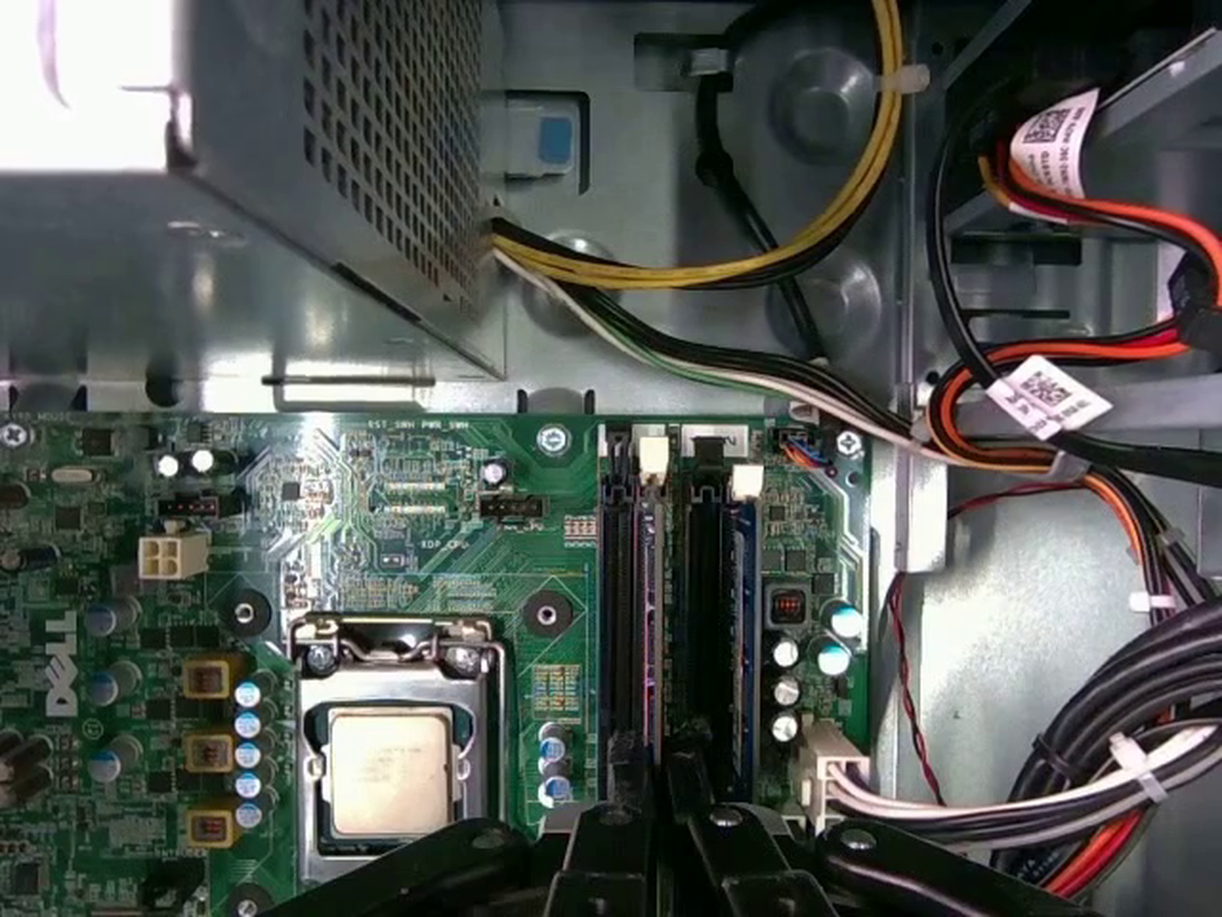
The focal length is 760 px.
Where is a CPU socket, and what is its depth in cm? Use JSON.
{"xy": [401, 698], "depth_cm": 18.3}
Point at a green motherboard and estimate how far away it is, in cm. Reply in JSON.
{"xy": [218, 581], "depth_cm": 18.6}
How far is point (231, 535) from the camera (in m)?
0.186
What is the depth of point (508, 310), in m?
0.194
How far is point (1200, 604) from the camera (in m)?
0.138
